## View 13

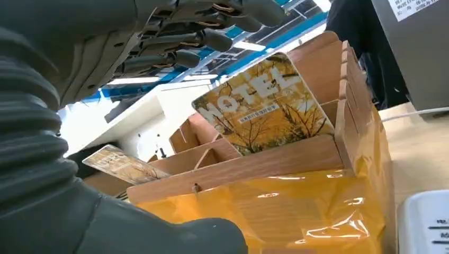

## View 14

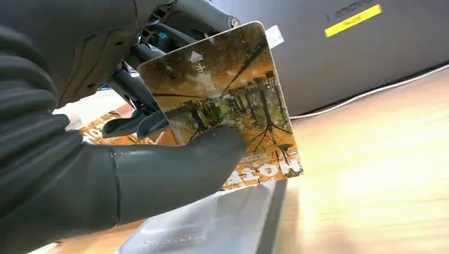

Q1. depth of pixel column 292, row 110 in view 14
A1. about 383 millimetres

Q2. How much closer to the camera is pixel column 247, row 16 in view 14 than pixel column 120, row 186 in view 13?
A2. 666 millimetres

